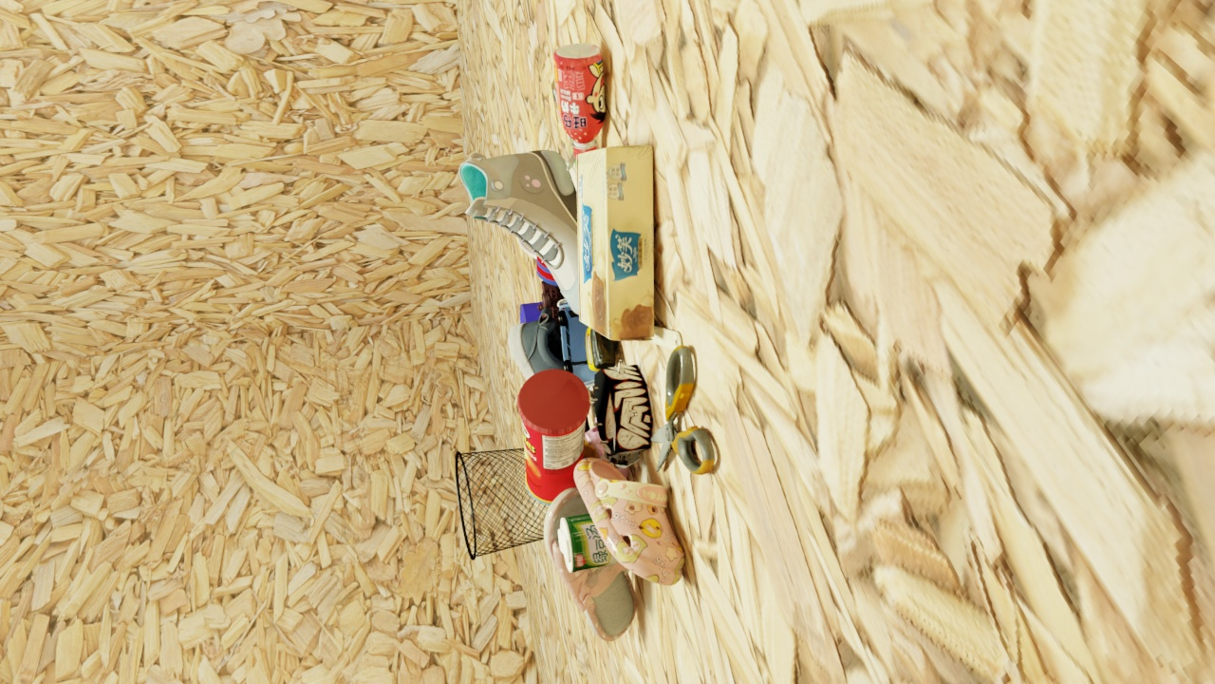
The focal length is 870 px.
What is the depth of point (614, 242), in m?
0.966
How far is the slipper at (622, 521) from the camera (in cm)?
101.4
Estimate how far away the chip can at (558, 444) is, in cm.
111.1
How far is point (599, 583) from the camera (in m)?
1.155
